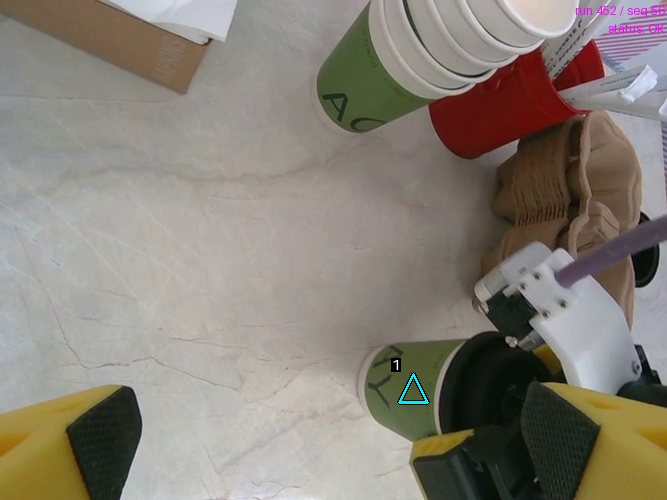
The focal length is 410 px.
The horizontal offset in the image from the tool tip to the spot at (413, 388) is 2.0 inches right.
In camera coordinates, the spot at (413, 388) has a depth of 9.8 inches.
